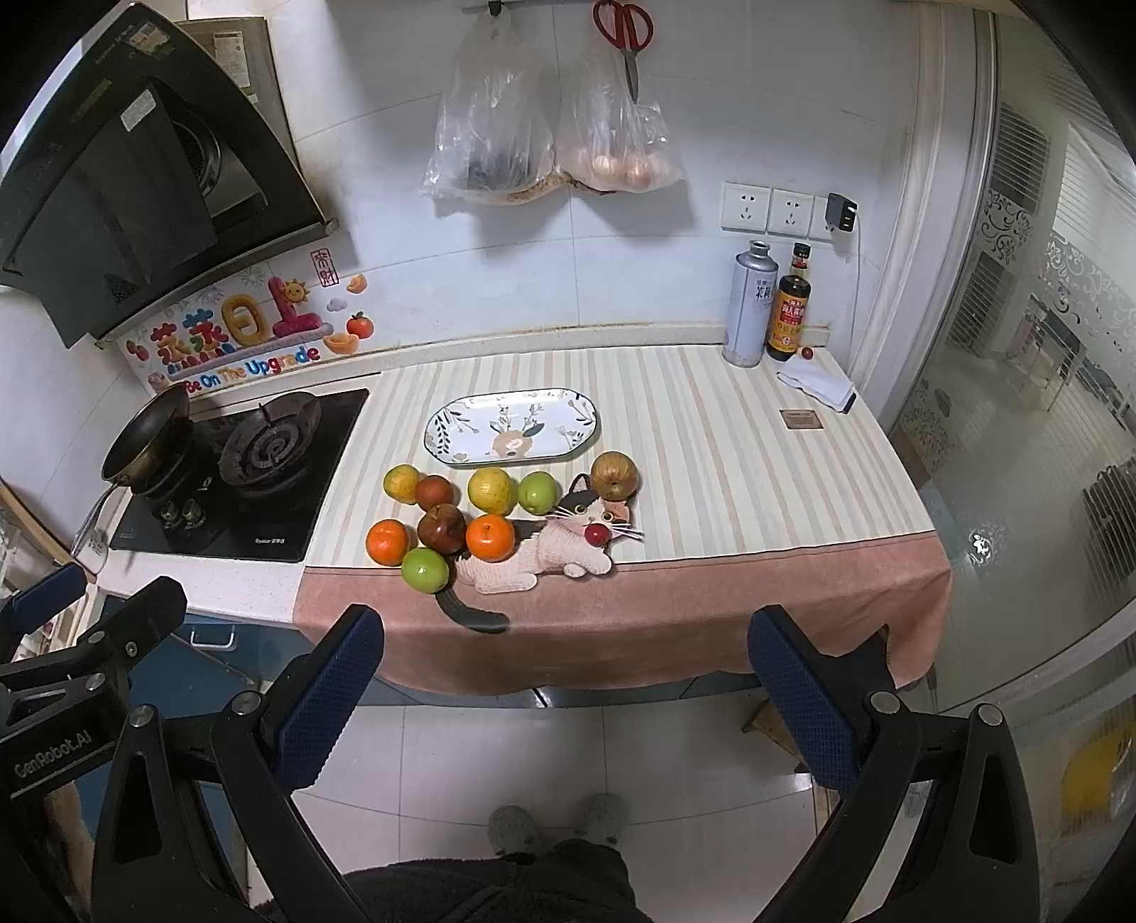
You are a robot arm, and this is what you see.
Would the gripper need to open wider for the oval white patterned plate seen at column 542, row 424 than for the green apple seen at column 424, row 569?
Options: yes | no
yes
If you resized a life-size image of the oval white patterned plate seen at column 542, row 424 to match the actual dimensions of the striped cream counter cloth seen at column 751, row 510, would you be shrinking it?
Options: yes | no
no
